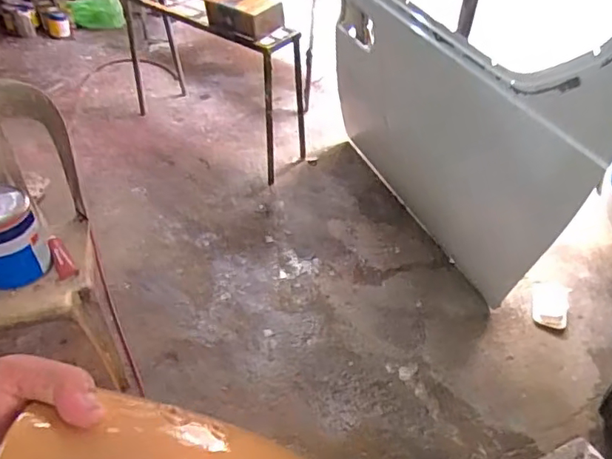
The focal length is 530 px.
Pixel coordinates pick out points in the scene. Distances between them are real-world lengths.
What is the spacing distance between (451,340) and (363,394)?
1.195 feet

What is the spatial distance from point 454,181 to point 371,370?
748 mm

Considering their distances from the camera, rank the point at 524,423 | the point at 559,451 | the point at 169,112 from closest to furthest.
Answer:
the point at 559,451
the point at 524,423
the point at 169,112

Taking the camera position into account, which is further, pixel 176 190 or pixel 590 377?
pixel 176 190

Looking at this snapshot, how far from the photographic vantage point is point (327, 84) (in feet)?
8.711

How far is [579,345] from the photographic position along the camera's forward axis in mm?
1700

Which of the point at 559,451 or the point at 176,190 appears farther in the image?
the point at 176,190

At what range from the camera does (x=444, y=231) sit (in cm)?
202.1

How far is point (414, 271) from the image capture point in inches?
76.92

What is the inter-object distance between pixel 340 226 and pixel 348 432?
2.693 ft

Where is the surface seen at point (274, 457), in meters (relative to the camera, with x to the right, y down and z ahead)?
(-0.023, 0.176, 0.414)

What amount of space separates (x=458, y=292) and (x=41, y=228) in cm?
131.5

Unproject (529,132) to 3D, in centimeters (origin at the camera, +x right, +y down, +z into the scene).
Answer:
(61.3, -26.5, 141.1)

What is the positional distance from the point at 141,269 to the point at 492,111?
49.08 inches

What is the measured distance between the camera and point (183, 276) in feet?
6.131

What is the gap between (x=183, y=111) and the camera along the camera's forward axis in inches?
100.87

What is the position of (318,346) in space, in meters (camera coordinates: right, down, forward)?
(0.047, 0.371, 1.695)

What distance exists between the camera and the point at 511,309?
179.9 centimetres

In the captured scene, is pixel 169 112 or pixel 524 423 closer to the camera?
pixel 524 423

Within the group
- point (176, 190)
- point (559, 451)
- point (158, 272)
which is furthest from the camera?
point (176, 190)

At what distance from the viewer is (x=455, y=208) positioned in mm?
1918

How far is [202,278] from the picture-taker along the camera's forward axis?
73.25 inches

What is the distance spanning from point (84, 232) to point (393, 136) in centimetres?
136.4
